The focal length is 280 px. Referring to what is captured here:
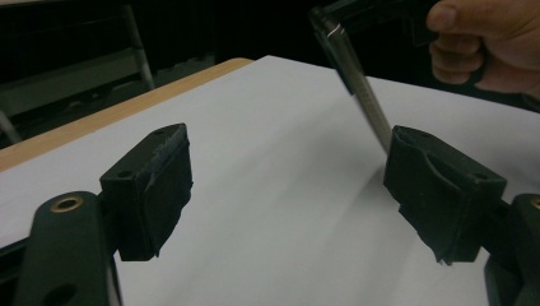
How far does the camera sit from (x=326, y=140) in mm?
353

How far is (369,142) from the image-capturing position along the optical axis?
1.147 ft

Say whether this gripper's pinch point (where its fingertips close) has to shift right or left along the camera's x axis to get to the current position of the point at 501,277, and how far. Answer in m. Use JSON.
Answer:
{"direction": "right", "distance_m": 0.047}

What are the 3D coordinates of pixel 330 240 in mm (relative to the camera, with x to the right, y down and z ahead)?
(51, 74, 233)

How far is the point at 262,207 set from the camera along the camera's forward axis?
0.868 feet

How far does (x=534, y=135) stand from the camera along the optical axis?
34.9cm

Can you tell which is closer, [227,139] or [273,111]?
[227,139]

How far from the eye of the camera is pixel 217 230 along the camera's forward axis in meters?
0.243

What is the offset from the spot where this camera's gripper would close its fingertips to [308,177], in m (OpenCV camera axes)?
(0.032, 0.025, 0.186)

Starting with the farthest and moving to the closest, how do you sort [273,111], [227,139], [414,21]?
[273,111]
[227,139]
[414,21]

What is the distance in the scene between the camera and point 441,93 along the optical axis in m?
0.452

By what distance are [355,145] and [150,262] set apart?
0.839ft

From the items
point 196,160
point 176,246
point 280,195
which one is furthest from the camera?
point 196,160

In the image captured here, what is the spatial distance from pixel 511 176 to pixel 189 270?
0.336 metres

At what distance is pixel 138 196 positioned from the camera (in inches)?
2.84

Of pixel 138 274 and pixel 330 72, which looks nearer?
pixel 138 274

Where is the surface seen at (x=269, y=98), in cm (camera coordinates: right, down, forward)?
(-0.1, -8.9, 45.2)

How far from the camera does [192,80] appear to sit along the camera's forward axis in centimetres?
56.4

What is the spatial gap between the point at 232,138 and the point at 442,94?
0.351m

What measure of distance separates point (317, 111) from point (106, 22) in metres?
1.844

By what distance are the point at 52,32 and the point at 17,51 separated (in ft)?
0.673

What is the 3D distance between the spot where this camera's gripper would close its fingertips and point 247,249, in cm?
14.2

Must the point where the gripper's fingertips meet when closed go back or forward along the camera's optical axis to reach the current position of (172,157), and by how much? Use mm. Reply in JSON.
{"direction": "back", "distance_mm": 20}

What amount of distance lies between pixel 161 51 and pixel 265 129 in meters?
2.124

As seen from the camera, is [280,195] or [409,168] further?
[280,195]

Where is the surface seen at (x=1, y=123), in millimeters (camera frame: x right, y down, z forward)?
(-1215, -137, 1246)

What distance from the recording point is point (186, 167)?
10.3cm
